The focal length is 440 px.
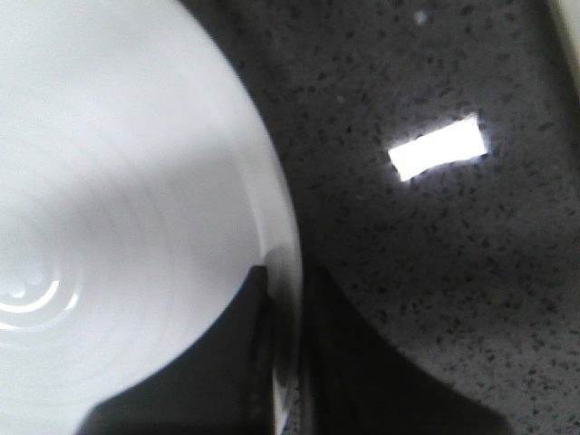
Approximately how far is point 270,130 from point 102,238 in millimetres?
58

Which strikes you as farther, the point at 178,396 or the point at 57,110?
the point at 57,110

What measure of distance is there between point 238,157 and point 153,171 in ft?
0.080

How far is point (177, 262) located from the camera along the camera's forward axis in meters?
0.128

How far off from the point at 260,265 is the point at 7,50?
0.088 meters

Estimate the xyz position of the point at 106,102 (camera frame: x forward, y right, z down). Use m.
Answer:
(0.120, -0.049, -0.025)

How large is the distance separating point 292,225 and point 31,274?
79 millimetres

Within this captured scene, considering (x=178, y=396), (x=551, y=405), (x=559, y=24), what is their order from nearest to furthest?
(x=178, y=396) < (x=559, y=24) < (x=551, y=405)

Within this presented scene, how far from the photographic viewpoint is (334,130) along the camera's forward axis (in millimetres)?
112

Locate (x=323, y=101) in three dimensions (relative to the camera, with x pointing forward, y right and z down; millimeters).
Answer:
(111, 8, -24)

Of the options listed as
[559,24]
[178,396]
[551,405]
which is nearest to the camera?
[178,396]

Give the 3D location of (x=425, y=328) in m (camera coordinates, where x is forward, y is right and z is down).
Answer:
(0.122, 0.037, 0.036)

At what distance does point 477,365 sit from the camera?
12.3cm

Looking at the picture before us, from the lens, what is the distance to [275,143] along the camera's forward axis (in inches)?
4.53

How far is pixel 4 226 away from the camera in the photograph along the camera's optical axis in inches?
5.12

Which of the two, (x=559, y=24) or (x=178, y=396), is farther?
(x=559, y=24)

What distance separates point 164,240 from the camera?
12.7 cm

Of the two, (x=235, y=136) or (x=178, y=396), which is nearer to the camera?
(x=178, y=396)

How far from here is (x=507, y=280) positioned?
0.117 m

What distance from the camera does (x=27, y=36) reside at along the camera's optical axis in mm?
117

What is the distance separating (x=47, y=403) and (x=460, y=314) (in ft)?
0.422

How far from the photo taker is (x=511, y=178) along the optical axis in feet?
0.362

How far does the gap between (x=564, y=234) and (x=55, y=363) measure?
0.149m
